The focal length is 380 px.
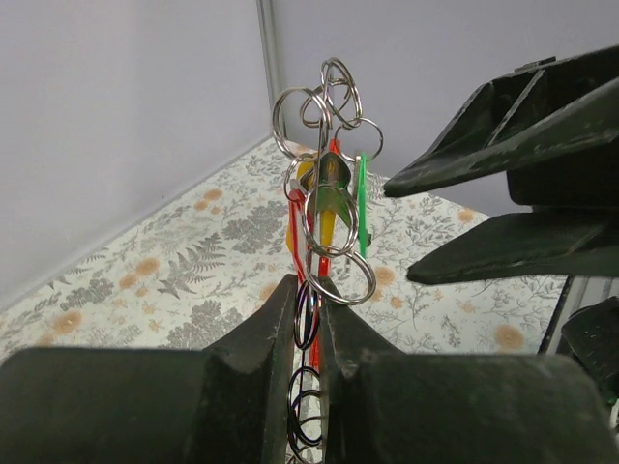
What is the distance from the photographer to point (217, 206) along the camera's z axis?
30.62 inches

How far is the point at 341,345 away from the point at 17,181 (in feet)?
2.25

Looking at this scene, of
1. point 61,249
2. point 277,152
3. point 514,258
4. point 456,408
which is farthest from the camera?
point 277,152

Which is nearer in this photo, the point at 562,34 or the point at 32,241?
the point at 562,34

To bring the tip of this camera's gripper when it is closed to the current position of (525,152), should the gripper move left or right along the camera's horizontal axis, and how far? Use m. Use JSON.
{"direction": "right", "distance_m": 0.069}

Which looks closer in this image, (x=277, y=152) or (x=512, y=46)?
(x=512, y=46)

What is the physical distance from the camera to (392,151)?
0.83 metres

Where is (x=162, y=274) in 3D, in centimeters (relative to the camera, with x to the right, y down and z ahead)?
(-25.9, 6.4, 65.2)

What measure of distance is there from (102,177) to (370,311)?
0.53m

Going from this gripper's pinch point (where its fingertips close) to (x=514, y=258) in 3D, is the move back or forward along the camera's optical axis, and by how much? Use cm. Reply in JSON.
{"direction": "back", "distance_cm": 1.9}

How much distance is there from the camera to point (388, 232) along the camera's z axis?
0.70 meters

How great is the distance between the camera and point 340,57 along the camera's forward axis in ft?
2.54

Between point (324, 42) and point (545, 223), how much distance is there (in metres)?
0.75

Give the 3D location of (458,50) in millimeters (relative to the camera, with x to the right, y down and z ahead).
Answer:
(249, -316, 631)

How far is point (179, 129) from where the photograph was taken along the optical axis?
769mm

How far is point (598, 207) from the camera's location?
0.15 meters

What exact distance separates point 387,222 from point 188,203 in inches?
16.21

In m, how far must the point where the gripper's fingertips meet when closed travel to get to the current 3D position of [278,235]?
0.56

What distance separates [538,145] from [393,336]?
46.4 centimetres

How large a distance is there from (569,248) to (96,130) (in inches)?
27.98

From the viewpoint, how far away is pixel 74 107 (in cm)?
59.8

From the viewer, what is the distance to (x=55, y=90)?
1.856 ft

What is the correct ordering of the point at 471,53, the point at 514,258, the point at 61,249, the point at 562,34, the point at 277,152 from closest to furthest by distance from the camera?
the point at 514,258 < the point at 562,34 < the point at 471,53 < the point at 61,249 < the point at 277,152

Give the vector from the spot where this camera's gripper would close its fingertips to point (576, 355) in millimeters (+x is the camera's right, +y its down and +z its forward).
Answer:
(291, 109, 253)

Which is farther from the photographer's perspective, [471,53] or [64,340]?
[471,53]

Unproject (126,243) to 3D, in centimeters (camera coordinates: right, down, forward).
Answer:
(-35.3, 1.1, 71.2)

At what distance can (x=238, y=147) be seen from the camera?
3.014ft
